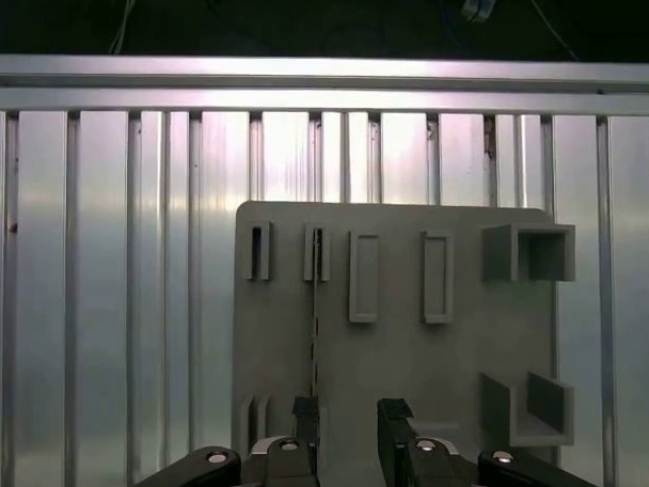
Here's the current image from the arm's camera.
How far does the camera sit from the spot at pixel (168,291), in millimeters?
275 mm

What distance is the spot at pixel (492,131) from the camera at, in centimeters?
29.3 cm

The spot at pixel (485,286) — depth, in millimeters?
275 mm

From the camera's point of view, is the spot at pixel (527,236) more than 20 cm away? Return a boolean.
True

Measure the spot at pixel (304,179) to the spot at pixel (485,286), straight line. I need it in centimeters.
13.7 cm

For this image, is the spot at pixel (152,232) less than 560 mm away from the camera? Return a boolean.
True

